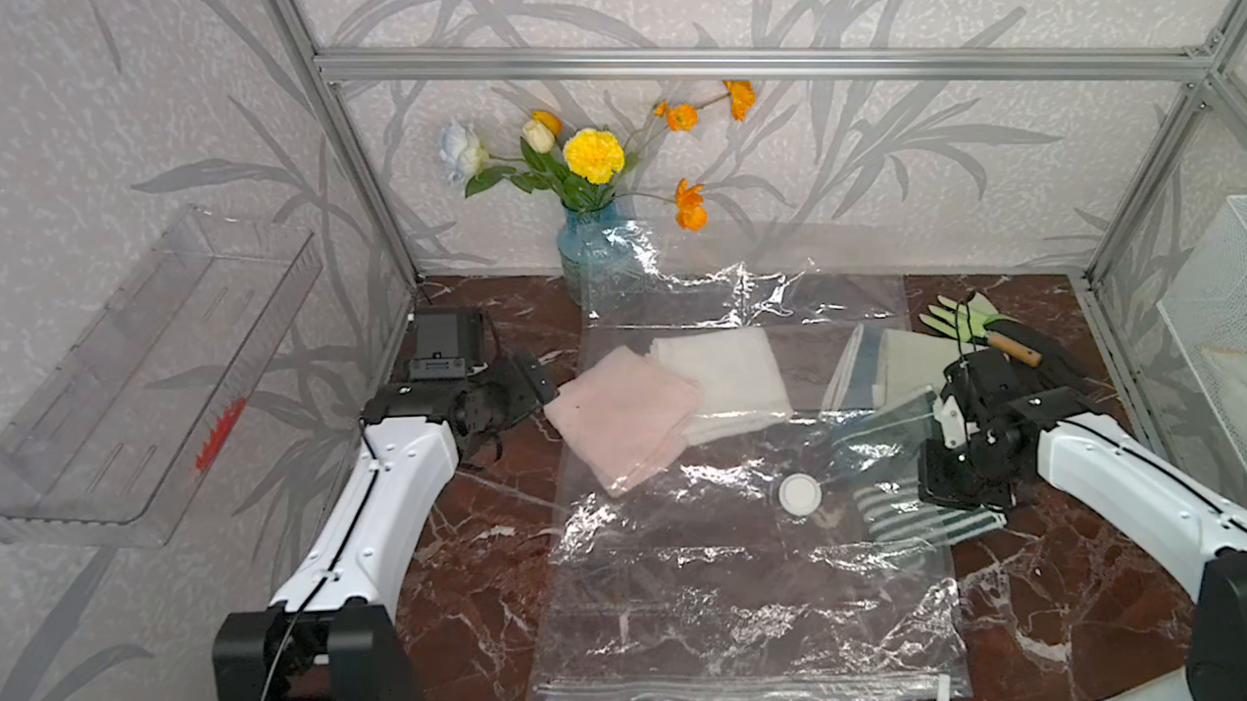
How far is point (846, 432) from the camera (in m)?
0.971
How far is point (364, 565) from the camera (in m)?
0.459
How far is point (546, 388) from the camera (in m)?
0.800
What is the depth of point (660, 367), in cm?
107.5
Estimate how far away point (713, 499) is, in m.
0.943
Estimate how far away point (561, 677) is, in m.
0.822
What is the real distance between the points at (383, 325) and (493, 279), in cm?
19.2
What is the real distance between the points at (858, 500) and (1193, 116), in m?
0.711
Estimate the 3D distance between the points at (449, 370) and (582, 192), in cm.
44.6
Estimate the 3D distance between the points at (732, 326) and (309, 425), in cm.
61.2
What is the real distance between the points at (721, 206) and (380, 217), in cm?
53.6
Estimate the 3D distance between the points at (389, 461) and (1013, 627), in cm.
72.4
